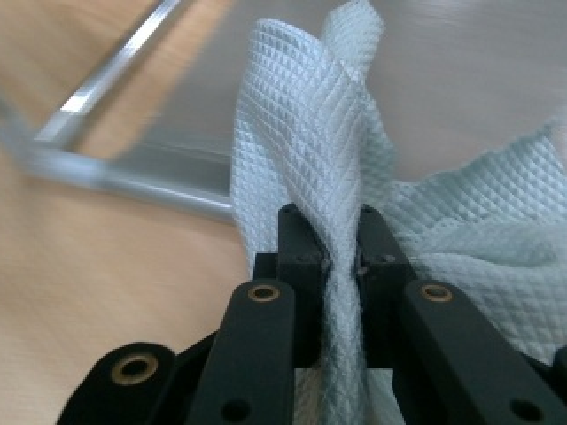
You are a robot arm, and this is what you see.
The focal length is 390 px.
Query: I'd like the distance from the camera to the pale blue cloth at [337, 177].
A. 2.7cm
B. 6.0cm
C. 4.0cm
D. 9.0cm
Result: D
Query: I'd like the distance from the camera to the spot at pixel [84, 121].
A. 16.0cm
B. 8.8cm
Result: A
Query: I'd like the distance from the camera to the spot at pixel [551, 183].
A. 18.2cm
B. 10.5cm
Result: B
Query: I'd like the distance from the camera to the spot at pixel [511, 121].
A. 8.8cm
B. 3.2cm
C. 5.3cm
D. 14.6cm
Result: D
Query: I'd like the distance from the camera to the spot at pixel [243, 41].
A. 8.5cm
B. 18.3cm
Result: B
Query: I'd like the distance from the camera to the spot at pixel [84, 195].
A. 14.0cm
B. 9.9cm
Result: A
